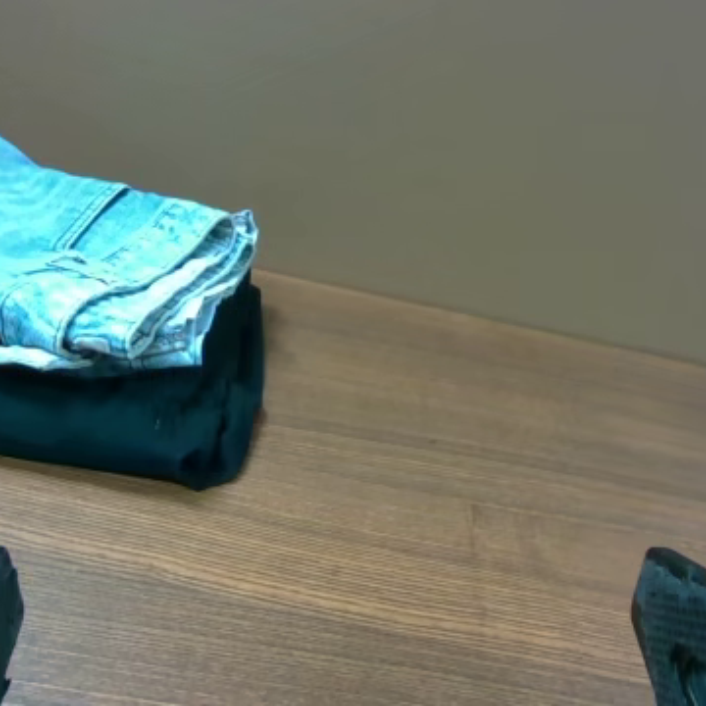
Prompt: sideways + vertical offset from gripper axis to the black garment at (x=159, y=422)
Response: Move 3.6 in left and 4.3 in down.

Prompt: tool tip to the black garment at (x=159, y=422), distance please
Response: The gap is 10.3 in.

